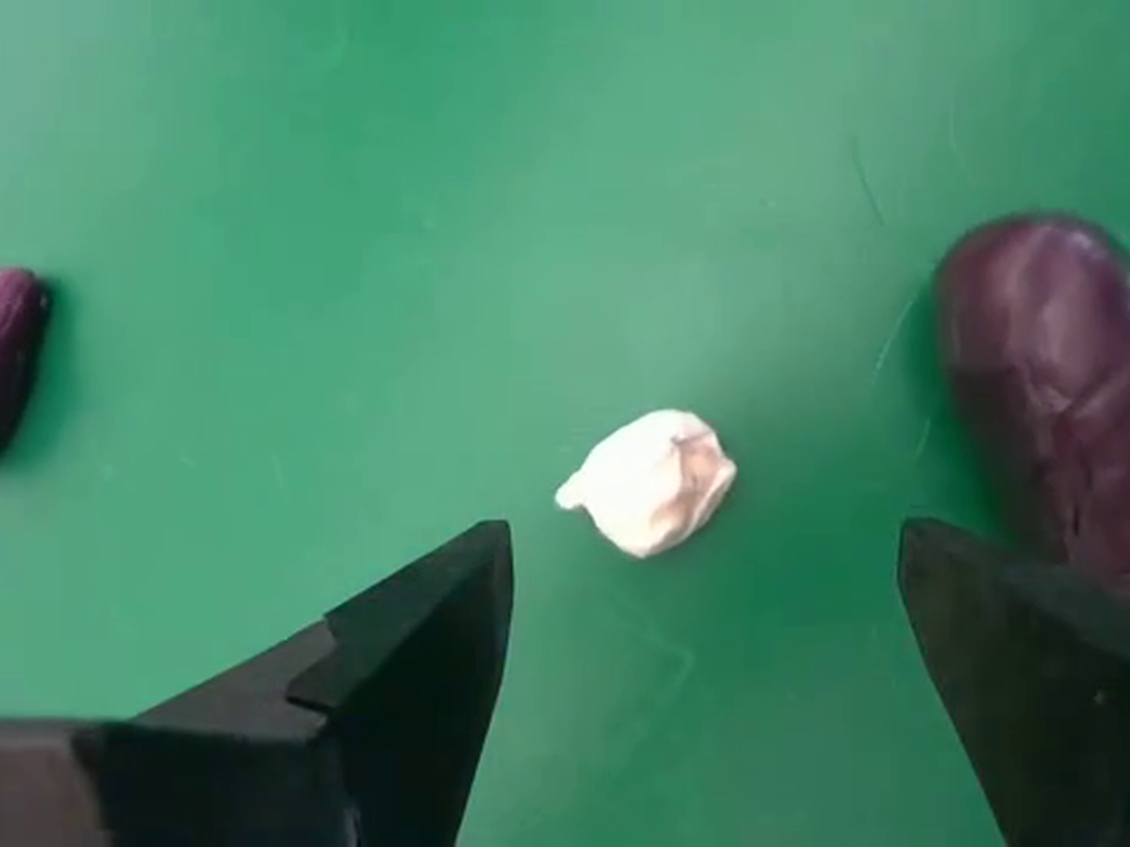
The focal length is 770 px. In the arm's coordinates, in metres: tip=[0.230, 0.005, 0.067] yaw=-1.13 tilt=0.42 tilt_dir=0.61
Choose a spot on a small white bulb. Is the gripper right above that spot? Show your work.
Small white bulb: at (650, 483)
Spot straight below the gripper: (698, 534)
Gap right in the image ~ -0.010 m
Gap up in the image ~ 0.011 m
Image right, in the arm's axes = (cos(yaw), sin(yaw)) = (cos(-1.13), sin(-1.13)) = (0.427, -0.904)
Image up, in the arm's axes = (-sin(yaw), cos(yaw)) = (0.904, 0.427)
Move = gap right * image right + gap up * image up = -0.010 * (0.427, -0.904) + 0.011 * (0.904, 0.427) = (0.006, 0.014) m
New position = tip + move = (0.230, 0.005) + (0.006, 0.014) = (0.236, 0.019) m
Length of the move = sqrt(0.006**2 + 0.014**2) = 0.015 m
Lined up (within 0.02 m)? 0.015 < 0.02, so yes
